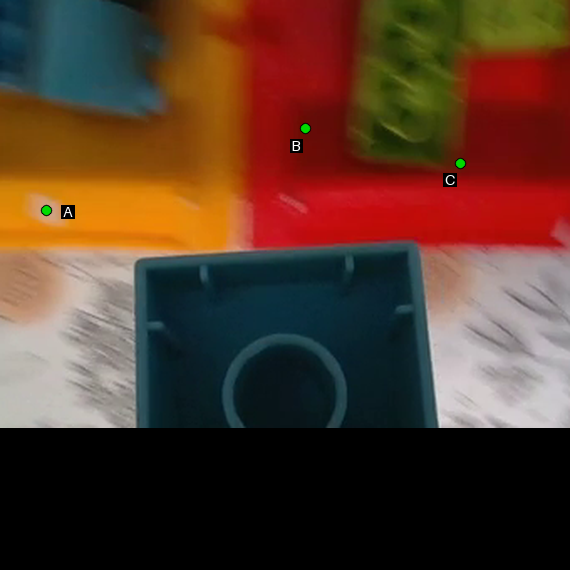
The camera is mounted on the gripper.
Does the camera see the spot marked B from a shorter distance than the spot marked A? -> No
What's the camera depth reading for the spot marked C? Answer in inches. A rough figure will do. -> 9 inches
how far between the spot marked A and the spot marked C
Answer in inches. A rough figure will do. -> 6 inches
